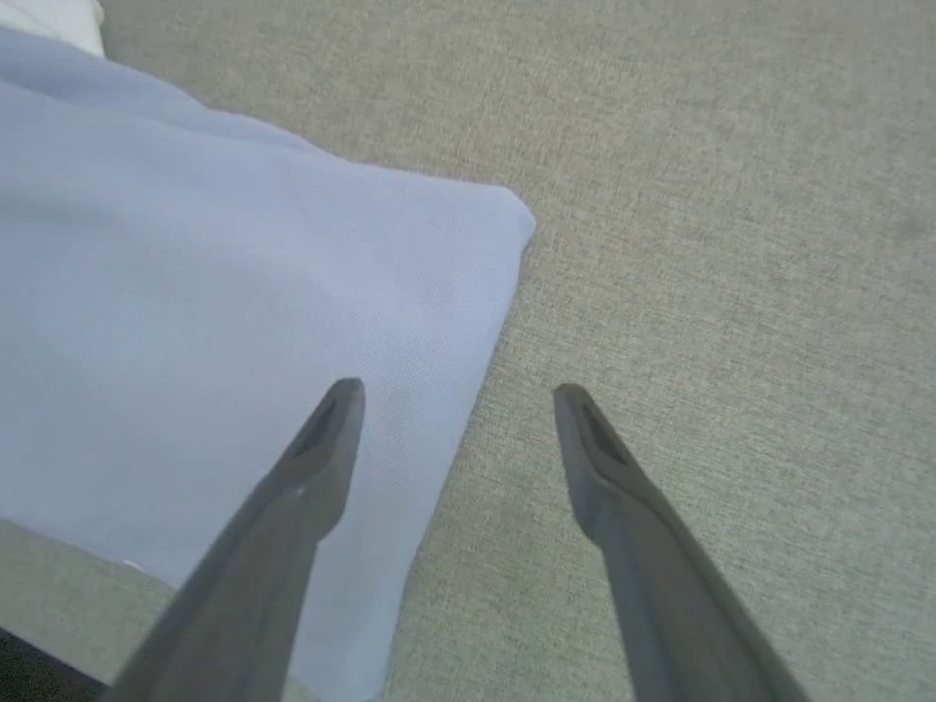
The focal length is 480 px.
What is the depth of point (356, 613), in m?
0.145
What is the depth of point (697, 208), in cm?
15.8
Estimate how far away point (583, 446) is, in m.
0.088
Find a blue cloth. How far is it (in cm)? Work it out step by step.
Pixel: (109, 292)
Endpoints: (41, 532), (187, 94)
Apparent size = √((187 − 41)² + (532 − 94)²) = 462 px
True size ≈ 15.4 cm
Depth = focal length × true size / apparent size = 480 × 15.4 / 462 = 16.0 cm
